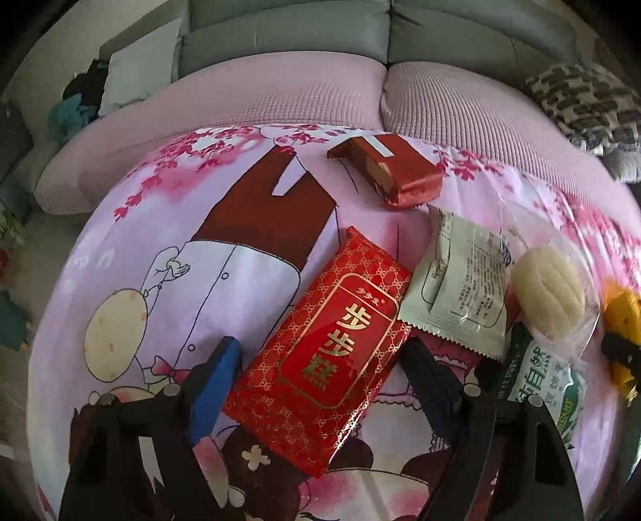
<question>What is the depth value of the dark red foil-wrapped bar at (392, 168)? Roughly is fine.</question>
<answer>0.14 metres</answer>
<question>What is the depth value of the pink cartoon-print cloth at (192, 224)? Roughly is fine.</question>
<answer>0.15 metres</answer>
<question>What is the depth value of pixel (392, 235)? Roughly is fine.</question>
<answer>0.14 metres</answer>
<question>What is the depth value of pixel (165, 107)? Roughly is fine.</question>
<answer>0.37 metres</answer>
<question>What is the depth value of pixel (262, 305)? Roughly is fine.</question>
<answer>0.12 metres</answer>
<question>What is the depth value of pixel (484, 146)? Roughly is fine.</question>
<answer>0.22 metres</answer>
